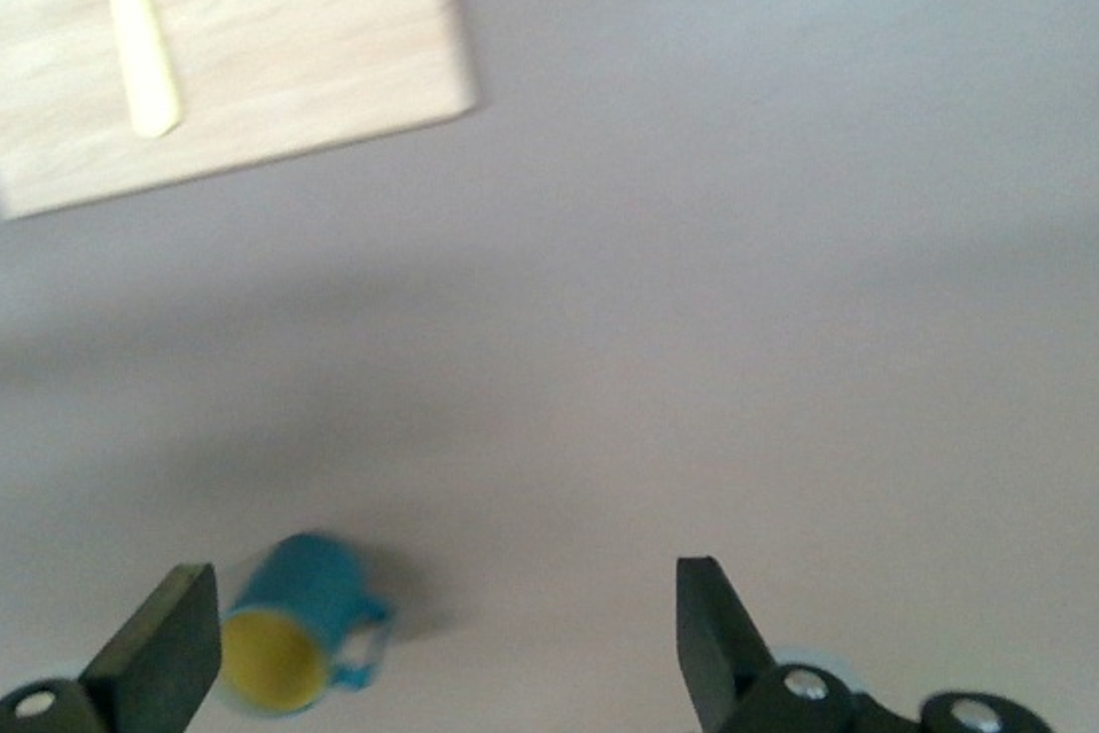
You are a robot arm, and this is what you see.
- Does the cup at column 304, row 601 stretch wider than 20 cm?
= No
